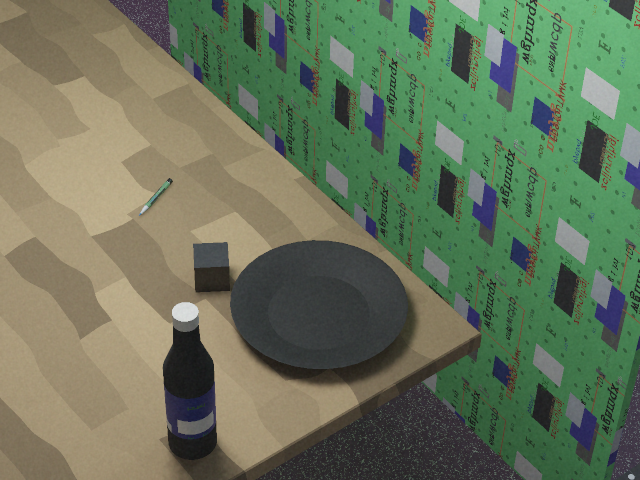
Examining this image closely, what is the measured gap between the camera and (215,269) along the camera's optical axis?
2017 mm

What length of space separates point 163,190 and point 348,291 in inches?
12.97

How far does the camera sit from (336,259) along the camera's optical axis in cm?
207.7

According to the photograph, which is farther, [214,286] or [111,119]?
[111,119]

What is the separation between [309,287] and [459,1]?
55.5 cm

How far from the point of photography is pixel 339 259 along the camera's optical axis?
207.6 cm

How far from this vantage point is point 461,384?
2.81 metres

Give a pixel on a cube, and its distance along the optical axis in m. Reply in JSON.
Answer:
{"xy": [211, 267], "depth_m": 2.014}

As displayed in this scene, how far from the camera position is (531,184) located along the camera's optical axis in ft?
7.75

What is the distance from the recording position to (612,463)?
253.0 cm

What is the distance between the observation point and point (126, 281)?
2.06 metres

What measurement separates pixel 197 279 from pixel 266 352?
15.9cm

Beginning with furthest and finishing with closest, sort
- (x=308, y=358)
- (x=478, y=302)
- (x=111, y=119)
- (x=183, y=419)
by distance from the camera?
(x=478, y=302), (x=111, y=119), (x=308, y=358), (x=183, y=419)

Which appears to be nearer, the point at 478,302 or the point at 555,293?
the point at 555,293

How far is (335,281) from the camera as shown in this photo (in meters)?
2.06

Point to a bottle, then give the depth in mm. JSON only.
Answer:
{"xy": [189, 388], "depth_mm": 1748}

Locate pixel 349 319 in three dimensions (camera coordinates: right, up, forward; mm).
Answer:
(39, -106, 2009)

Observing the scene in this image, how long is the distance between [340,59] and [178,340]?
3.506 feet

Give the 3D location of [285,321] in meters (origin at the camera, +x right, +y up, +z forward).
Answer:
(-0.046, -0.108, 2.004)
